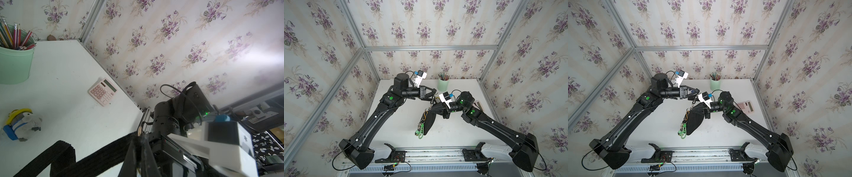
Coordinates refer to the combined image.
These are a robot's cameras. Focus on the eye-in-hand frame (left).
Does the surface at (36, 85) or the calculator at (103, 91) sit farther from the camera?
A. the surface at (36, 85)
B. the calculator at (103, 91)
B. the calculator at (103, 91)

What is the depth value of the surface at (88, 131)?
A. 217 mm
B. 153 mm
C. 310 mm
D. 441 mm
D. 441 mm

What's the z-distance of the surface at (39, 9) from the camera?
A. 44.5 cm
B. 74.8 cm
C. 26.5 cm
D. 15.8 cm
A. 44.5 cm

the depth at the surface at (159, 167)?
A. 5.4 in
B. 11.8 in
A. 5.4 in

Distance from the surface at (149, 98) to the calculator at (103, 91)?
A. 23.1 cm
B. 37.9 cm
B. 37.9 cm

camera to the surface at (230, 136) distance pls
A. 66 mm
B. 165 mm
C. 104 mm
C. 104 mm

